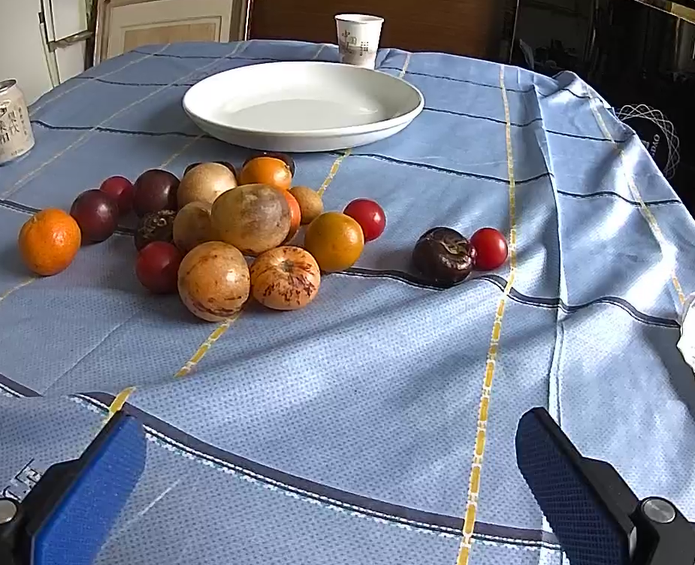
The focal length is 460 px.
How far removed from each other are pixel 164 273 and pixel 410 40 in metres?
1.359

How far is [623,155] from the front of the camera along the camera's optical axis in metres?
0.444

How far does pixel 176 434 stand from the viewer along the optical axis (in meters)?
0.182

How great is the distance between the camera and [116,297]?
26.3 cm

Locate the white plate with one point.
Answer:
(210, 113)

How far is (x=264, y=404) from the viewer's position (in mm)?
204

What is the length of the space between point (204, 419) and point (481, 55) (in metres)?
1.449

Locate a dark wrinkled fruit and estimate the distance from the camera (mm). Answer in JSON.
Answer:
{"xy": [443, 256], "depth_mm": 284}

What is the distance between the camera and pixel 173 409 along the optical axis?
7.38 inches

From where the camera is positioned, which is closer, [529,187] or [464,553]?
[464,553]

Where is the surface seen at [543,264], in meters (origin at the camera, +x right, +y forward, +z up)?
(0.140, 0.310, 0.013)

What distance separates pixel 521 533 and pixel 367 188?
28.9cm

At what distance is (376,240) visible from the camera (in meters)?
0.327

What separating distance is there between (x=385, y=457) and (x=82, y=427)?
0.133m

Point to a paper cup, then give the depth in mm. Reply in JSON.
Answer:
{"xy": [358, 38], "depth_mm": 619}

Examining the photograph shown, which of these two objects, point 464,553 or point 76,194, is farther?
point 76,194

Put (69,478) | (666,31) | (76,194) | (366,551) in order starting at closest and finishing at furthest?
(69,478) < (366,551) < (76,194) < (666,31)

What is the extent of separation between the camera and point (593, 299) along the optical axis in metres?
0.283

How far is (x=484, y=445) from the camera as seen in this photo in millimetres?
202

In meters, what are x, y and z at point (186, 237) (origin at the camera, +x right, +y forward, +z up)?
(-0.099, 0.273, 0.028)
